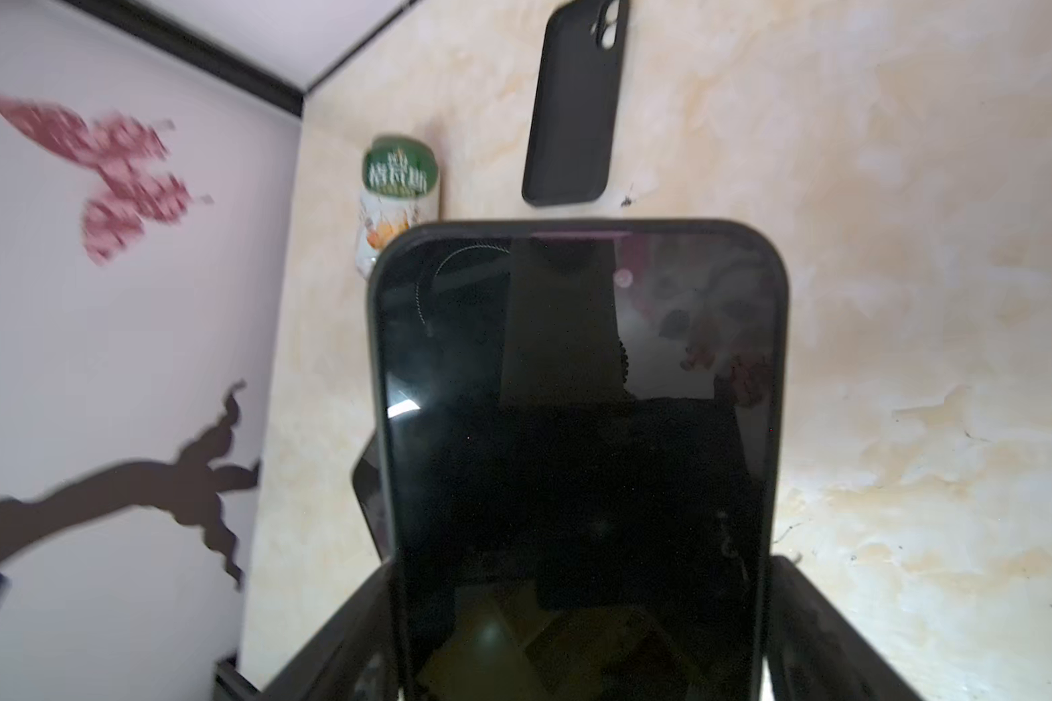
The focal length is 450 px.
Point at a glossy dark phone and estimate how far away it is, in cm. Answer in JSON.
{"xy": [541, 445], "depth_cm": 8.1}
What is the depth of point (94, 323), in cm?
51.3
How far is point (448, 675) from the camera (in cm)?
8.5
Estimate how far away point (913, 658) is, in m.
0.183
